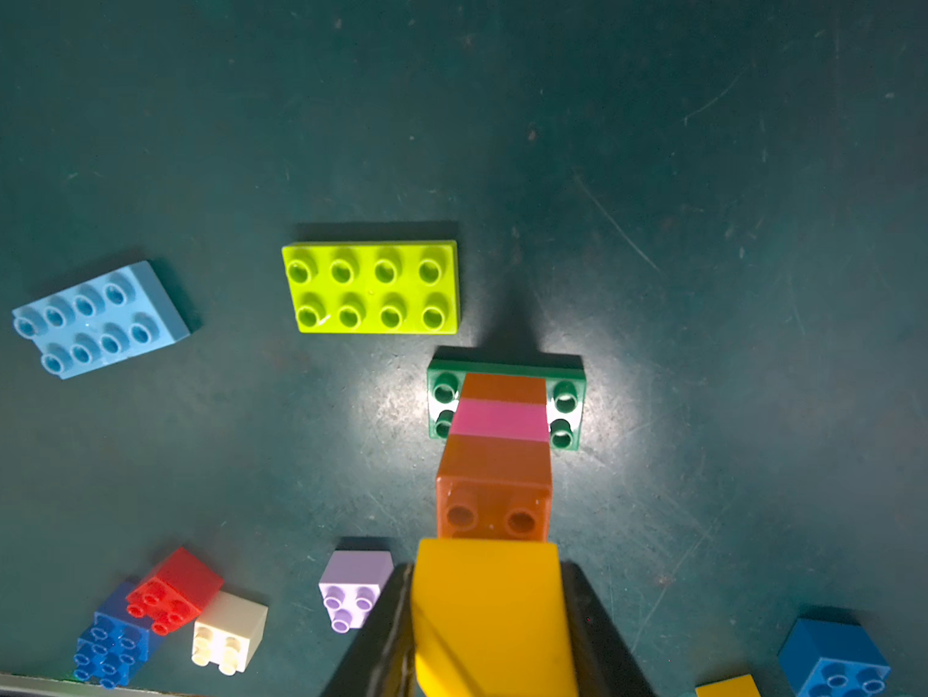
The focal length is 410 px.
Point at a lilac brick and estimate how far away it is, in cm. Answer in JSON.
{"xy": [356, 572], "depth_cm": 21.2}
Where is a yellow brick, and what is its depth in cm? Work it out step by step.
Position in the image: (494, 651)
Edge pixels: (415, 633), (568, 633)
Size in pixels = 568 − 415 = 153 px
Real size ≈ 2.9 cm
Distance = focal length × real size ÷ size in pixels = 410 × 2.9 ÷ 153 = 7.8 cm
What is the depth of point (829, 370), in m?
0.159
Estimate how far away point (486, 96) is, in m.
0.136
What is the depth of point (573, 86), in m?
0.132
